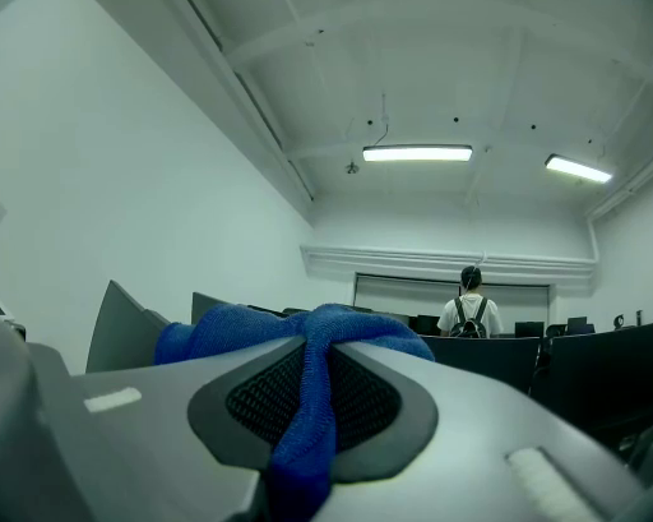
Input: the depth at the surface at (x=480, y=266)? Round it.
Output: Approximately 238 cm
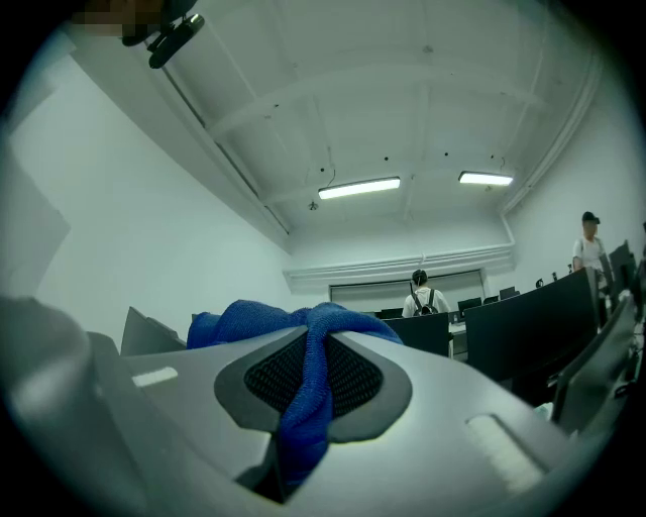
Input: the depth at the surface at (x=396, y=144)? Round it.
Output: Approximately 192 cm
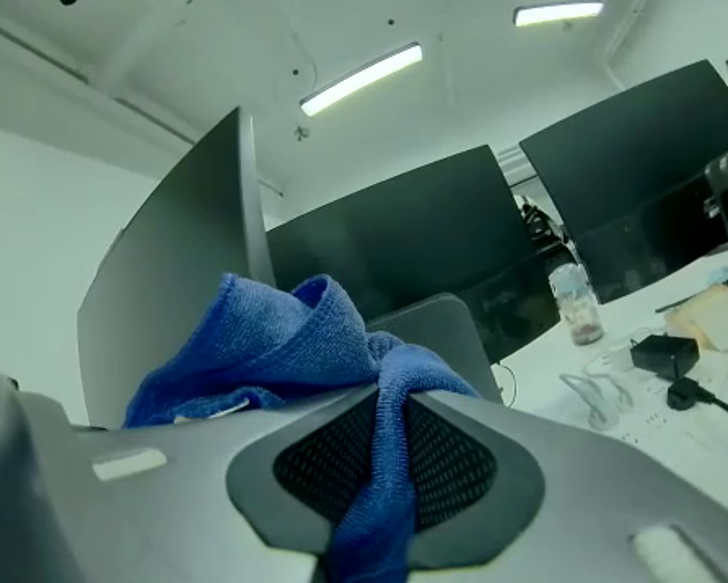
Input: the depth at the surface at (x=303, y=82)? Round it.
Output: Approximately 209 cm
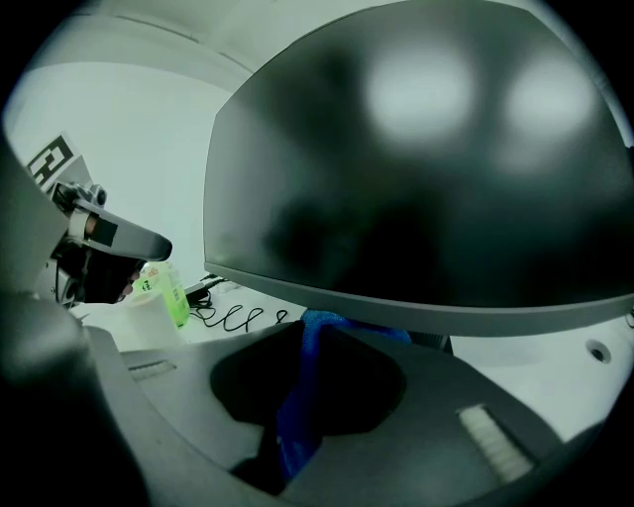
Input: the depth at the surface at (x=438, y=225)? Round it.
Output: Approximately 7 cm
